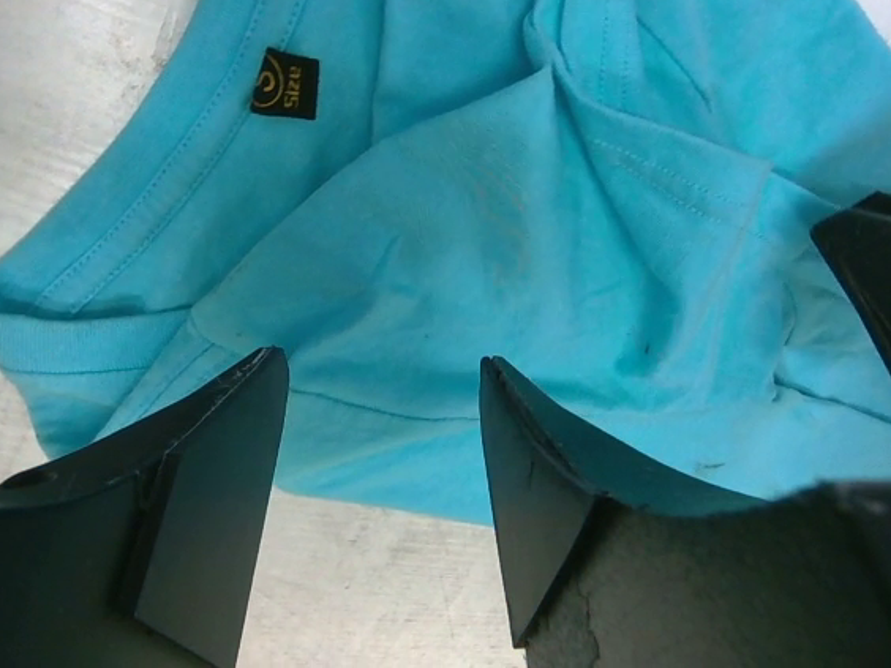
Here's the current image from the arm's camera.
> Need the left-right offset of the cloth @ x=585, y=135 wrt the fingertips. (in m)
right by 0.054
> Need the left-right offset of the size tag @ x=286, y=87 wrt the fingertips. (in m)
left by 0.024
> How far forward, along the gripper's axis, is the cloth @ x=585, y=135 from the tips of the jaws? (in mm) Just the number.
59
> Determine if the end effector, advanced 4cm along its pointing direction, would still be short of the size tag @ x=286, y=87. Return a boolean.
True
